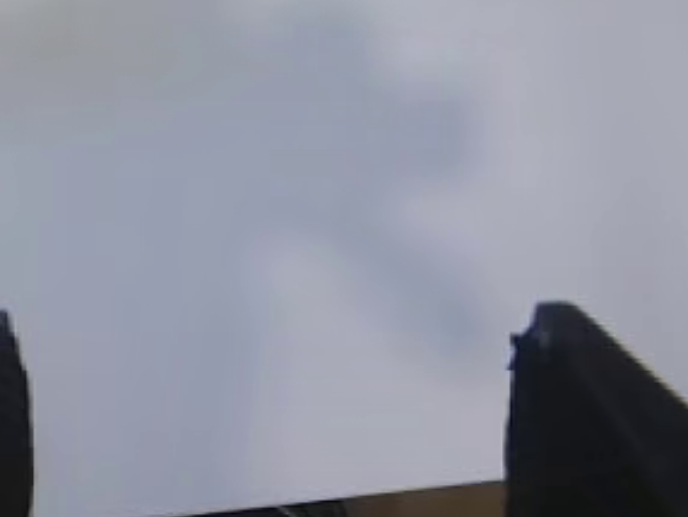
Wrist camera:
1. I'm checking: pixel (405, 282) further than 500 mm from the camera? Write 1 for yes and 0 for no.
0
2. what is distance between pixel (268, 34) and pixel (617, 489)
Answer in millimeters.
246
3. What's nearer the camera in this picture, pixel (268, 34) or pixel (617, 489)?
pixel (617, 489)
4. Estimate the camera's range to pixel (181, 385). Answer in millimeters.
326
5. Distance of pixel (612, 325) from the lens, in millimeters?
324
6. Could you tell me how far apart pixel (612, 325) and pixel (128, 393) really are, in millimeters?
131
